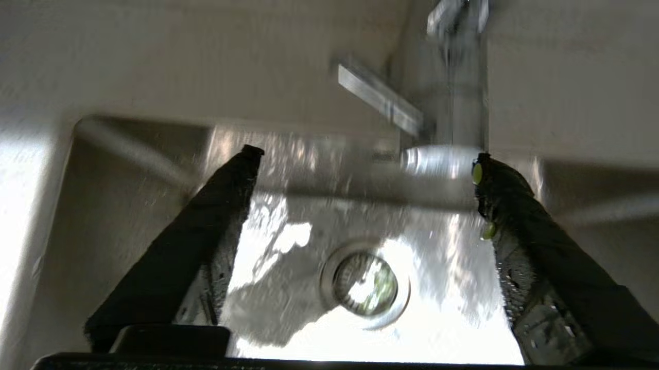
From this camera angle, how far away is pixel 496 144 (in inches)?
9.55

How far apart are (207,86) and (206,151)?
76mm

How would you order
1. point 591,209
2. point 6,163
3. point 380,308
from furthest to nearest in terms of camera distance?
point 380,308
point 591,209
point 6,163

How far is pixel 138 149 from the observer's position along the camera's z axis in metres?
0.301

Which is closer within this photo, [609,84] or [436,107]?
[436,107]

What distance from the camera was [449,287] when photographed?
1.358ft

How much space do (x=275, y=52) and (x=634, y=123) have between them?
0.267 meters

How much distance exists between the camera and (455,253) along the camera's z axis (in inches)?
16.52

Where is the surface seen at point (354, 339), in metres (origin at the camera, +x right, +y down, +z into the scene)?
(0.027, 0.180, 0.404)

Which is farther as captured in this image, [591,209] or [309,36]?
[591,209]

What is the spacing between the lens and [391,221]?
42.5 cm

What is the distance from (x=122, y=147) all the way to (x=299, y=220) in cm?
20.9

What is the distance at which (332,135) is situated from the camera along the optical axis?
0.242 m

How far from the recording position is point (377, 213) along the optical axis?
42.7 centimetres

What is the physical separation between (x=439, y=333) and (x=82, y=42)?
1.481 feet

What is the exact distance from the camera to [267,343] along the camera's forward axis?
15.76 inches

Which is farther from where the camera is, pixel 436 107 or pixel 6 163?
pixel 6 163

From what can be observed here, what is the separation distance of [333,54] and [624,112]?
0.710 ft

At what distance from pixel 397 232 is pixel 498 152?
0.201 metres

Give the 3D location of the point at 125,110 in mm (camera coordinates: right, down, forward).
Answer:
(-147, -58, 238)

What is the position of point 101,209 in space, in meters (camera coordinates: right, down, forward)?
(-0.193, 0.016, 0.278)

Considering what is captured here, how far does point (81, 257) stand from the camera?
0.266 m

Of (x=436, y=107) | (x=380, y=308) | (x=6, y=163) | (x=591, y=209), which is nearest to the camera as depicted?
(x=436, y=107)
